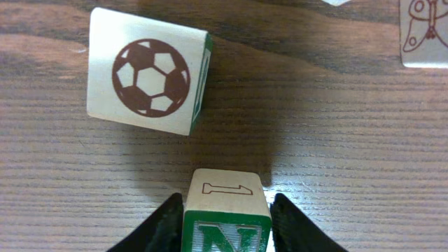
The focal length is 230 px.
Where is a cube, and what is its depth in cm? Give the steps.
Pixel: (150, 53)
Endpoints: (133, 125), (154, 19)
Span in pixels = sqrt((154 - 133)^2 + (125 - 19)^2) = 108 px
Real span: about 2.9 cm
Distance from the camera = focal length * real span / span in pixels = 230 * 2.9 / 108 = 6.2 cm
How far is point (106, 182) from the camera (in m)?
0.105
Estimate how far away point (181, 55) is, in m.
0.060
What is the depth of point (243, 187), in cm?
9.0
